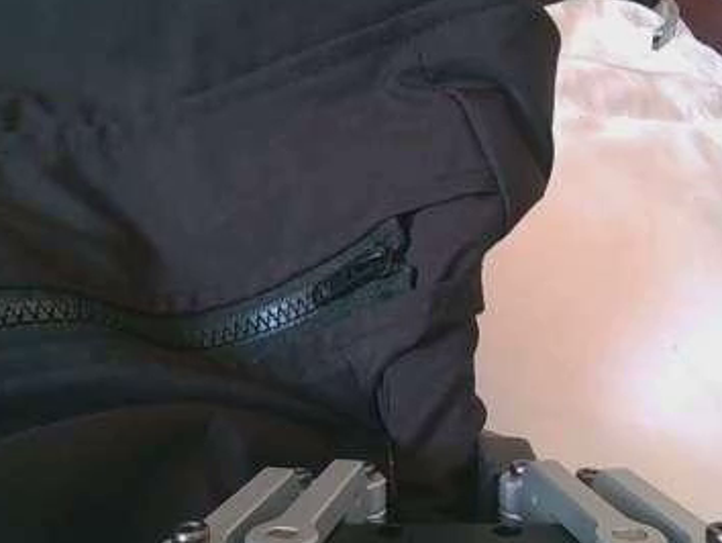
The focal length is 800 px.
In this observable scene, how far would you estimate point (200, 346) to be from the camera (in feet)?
0.719

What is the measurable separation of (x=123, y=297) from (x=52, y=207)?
0.107 feet

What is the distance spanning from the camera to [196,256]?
223 millimetres

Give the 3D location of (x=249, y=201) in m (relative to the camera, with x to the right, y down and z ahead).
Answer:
(-0.031, -0.020, 0.224)

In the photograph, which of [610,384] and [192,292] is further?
[610,384]

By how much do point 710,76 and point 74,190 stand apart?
104.2cm

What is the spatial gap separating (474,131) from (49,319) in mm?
117

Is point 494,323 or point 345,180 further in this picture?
point 494,323

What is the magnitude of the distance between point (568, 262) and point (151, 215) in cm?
24.7

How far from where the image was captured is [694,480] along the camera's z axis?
0.307 m

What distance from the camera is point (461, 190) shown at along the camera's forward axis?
21.0 cm

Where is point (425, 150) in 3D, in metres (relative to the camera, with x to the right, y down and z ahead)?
(0.017, -0.032, 0.213)

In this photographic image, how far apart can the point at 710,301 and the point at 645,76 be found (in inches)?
19.52

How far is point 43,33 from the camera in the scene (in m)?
0.238

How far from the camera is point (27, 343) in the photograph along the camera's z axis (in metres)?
0.191

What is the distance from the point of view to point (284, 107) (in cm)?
22.6

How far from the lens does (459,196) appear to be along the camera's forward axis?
210 mm

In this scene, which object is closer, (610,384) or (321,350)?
(321,350)

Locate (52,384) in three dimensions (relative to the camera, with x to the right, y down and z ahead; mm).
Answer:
(-73, 27, 193)

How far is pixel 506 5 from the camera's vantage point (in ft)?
0.697

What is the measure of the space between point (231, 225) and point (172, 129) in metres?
0.034
